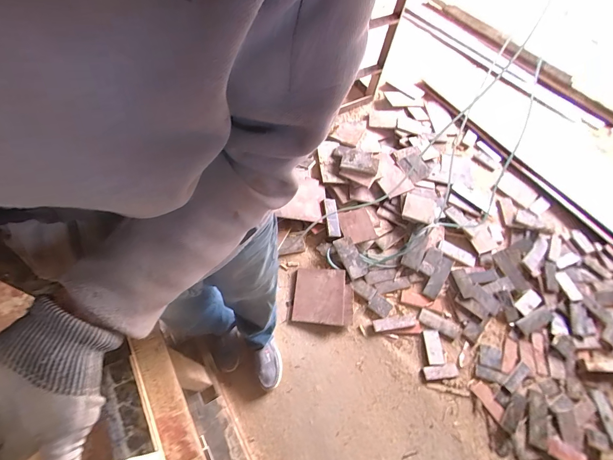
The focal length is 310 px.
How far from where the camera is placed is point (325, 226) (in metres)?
1.48

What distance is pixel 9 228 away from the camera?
0.34 meters

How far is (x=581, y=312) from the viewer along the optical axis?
1.28 m

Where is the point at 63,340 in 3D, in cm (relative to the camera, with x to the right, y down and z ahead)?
(-18.9, 8.6, 24.2)

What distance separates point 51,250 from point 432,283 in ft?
4.45

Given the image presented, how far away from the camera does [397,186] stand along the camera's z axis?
1535 mm

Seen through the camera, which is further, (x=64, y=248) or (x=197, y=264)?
(x=64, y=248)

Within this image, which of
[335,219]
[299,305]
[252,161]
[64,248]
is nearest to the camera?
[252,161]

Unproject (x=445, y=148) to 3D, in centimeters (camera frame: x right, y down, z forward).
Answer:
(73.6, -43.0, 165.9)

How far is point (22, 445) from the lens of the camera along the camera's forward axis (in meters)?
0.24

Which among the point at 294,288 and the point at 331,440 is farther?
the point at 294,288

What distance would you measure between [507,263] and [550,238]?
0.23 m

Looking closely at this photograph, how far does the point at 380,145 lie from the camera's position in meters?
1.71

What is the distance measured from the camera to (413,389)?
1.18m

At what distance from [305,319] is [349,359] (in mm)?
232

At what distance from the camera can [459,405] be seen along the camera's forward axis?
1158 mm

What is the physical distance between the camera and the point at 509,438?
43.40 inches

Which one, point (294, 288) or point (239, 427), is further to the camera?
point (294, 288)

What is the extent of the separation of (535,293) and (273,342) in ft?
3.68

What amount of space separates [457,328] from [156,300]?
1322 millimetres

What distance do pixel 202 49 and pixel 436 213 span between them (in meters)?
1.48

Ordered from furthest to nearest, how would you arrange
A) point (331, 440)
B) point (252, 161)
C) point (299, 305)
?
point (299, 305) → point (331, 440) → point (252, 161)

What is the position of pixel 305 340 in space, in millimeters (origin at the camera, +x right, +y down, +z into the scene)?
(-2, 445, 1261)
